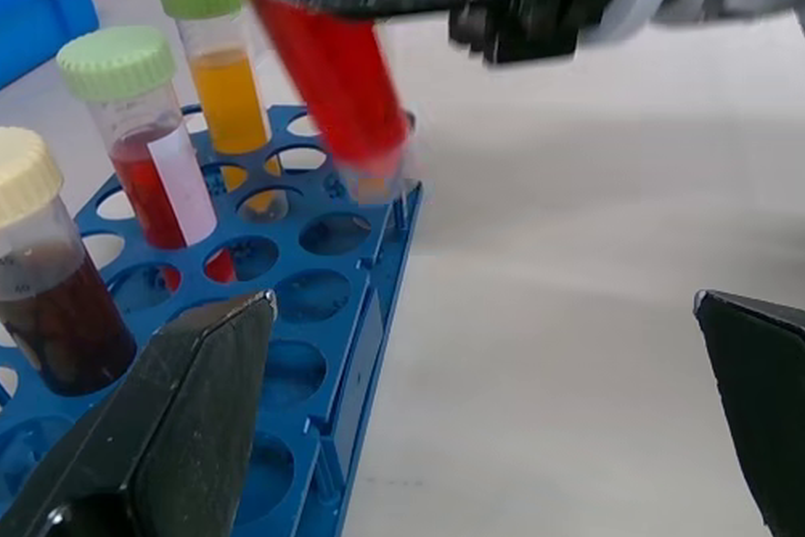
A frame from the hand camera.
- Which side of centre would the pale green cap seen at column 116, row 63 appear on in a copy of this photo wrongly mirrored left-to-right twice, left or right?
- left
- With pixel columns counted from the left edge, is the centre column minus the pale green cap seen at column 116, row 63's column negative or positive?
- positive
